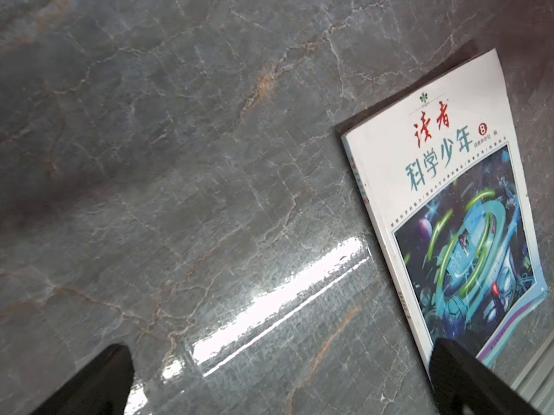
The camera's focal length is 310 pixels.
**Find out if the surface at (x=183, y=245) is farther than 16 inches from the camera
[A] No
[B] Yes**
A

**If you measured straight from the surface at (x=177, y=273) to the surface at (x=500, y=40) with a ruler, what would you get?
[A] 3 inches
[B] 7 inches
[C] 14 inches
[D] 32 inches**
C

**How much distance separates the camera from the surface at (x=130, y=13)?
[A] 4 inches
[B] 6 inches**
B

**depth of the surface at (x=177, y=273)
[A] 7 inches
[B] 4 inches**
A

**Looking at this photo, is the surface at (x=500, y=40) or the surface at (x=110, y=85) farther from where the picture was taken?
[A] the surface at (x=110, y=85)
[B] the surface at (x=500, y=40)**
B

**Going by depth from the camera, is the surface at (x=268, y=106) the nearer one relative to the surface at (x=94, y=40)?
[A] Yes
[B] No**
B

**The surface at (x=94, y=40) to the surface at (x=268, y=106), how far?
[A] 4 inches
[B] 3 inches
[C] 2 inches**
A

